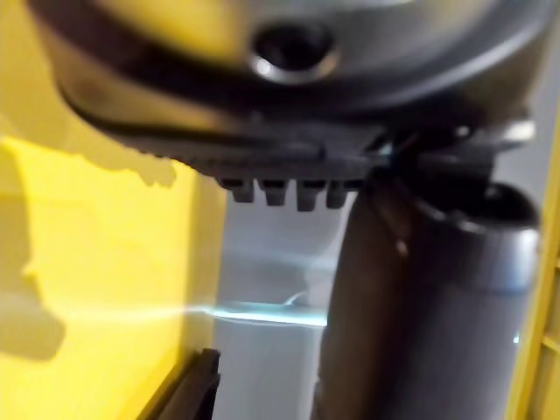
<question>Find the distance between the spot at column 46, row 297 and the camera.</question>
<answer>12.8 centimeters from the camera.</answer>
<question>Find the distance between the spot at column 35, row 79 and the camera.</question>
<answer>10.8 centimeters from the camera.</answer>
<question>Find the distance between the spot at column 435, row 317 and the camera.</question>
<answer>4.8 centimeters from the camera.</answer>
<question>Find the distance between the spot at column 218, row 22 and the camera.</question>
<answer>4.0 centimeters from the camera.</answer>
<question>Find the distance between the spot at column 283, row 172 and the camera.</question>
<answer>7.4 centimeters from the camera.</answer>
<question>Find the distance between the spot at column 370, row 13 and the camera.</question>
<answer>4.0 centimeters from the camera.</answer>
